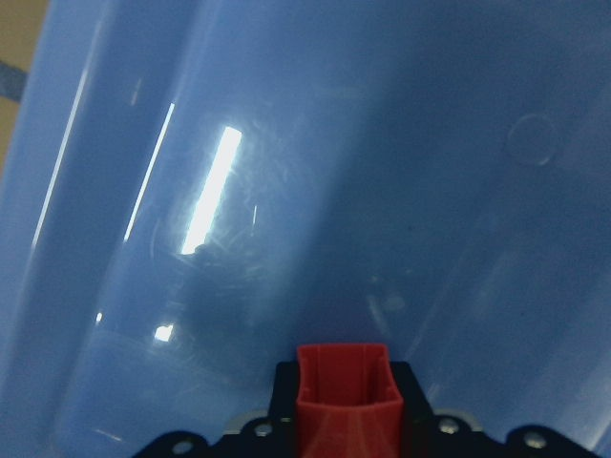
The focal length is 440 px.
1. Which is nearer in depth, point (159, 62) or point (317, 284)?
point (159, 62)
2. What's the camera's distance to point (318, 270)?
0.148 m
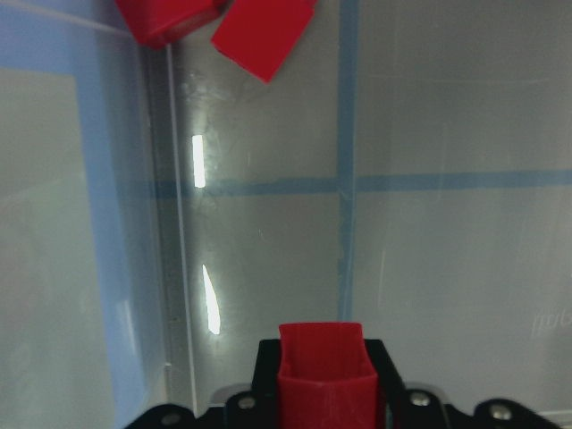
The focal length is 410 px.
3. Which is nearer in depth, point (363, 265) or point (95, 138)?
point (95, 138)
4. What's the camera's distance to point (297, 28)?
0.189 m
